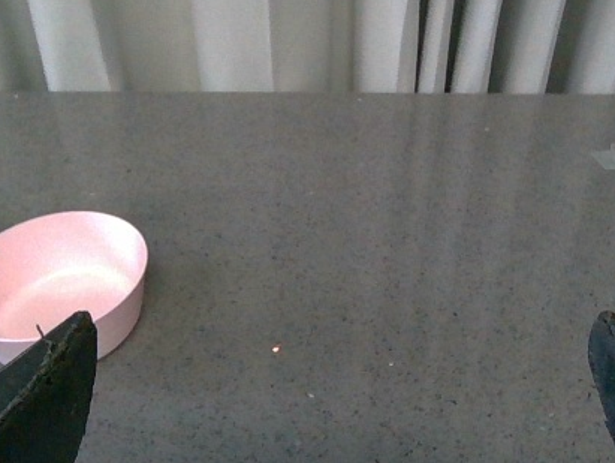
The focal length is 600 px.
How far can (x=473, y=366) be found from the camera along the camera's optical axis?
36.7cm

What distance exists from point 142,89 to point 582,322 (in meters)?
0.54

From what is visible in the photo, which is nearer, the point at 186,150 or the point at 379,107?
the point at 186,150

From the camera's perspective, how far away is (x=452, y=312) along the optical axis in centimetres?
40.3

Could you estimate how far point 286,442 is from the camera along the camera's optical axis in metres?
0.32

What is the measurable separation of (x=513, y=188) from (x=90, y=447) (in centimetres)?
39.3

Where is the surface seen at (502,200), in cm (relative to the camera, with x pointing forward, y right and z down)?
(51.1, 16.6, -2.7)

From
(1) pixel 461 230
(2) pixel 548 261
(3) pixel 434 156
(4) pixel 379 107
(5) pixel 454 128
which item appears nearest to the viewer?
(2) pixel 548 261

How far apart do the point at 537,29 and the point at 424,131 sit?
169 mm

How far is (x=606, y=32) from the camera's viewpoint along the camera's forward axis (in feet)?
2.08

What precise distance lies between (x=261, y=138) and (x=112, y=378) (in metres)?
0.31

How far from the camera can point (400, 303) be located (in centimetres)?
41.0

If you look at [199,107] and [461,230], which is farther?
[199,107]

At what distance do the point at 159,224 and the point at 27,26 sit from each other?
0.36 metres

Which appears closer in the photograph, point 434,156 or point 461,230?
point 461,230

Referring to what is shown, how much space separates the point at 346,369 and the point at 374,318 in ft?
0.16

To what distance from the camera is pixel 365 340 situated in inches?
15.03

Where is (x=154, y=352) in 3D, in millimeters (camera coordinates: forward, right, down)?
(371, -94, 75)

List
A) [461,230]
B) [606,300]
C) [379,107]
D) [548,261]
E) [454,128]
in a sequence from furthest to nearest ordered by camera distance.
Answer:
1. [379,107]
2. [454,128]
3. [461,230]
4. [548,261]
5. [606,300]

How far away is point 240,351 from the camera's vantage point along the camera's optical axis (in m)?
0.37

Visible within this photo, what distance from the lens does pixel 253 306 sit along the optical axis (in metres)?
0.40

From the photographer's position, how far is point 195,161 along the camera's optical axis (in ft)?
1.84

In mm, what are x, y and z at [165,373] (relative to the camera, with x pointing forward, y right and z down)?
(358, -85, 84)
